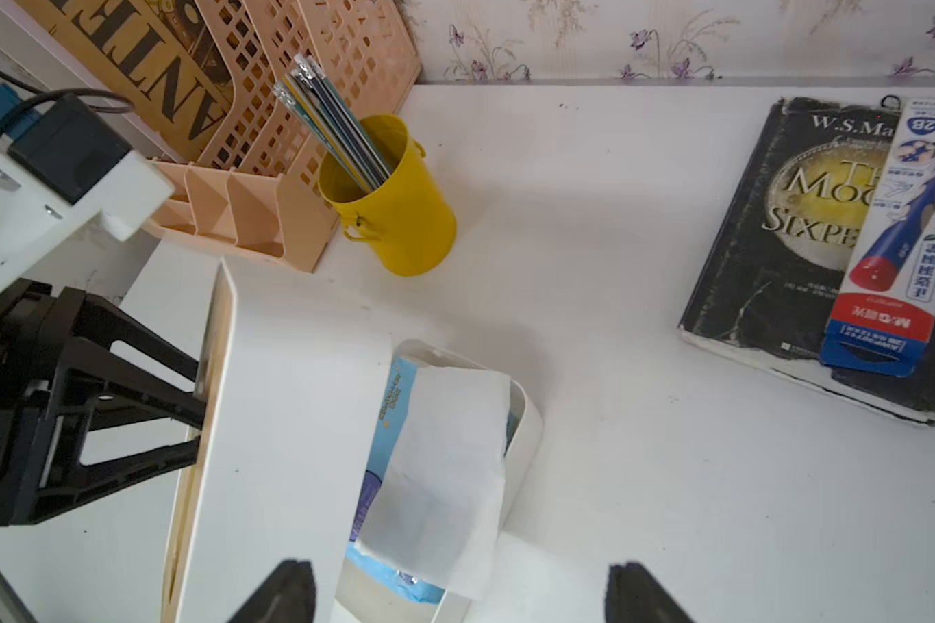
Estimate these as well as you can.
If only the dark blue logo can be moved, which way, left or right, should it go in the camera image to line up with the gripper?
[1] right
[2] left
2
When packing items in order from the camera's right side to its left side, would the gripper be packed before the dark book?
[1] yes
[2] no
2
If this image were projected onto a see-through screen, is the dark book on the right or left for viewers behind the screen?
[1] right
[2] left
2
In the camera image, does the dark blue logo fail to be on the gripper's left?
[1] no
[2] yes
2
